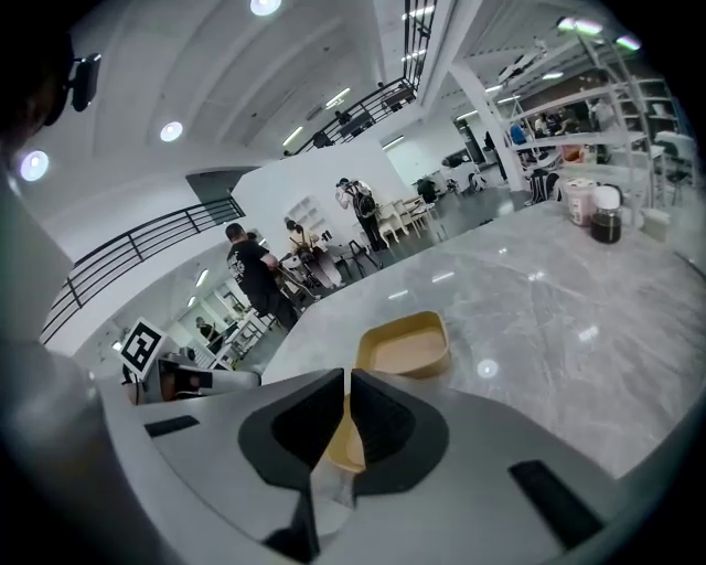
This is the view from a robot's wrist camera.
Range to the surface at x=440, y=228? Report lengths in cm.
Approximately 243.6 cm.

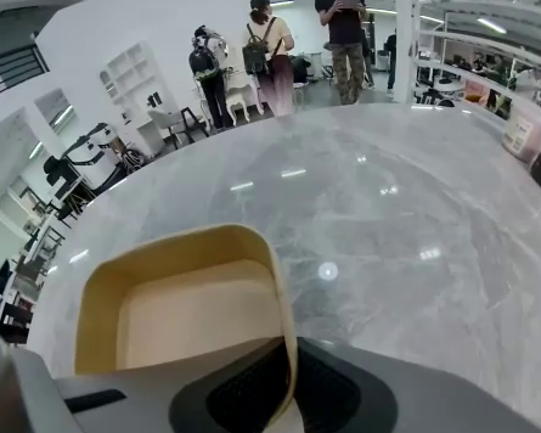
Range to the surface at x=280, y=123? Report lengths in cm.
Approximately 37.2 cm.

